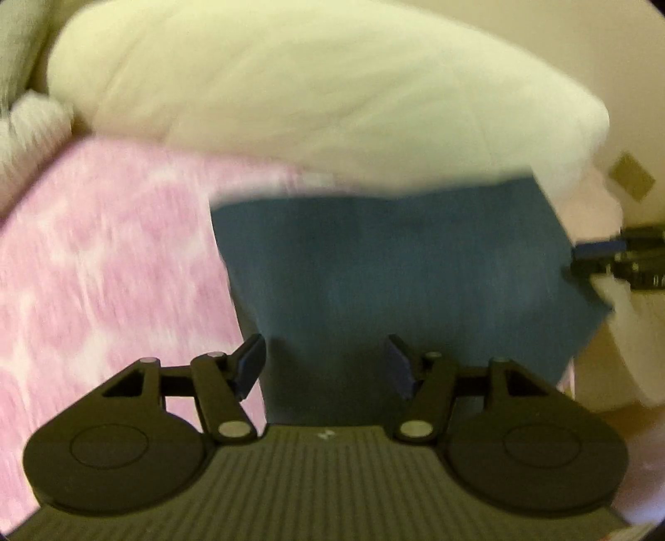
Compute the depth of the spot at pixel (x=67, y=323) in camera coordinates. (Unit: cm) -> The depth is 26.9 centimeters.
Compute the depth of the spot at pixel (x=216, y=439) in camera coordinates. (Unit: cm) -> The depth is 6.1 centimeters.
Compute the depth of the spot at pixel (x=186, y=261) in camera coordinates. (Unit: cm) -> The depth is 34.0 centimeters.
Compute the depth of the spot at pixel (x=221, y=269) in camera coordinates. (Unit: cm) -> The depth is 34.4 centimeters.
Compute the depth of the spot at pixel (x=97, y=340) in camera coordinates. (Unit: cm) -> The depth is 27.0 centimeters.
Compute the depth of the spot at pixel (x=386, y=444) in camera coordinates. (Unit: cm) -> The depth is 6.2 centimeters.
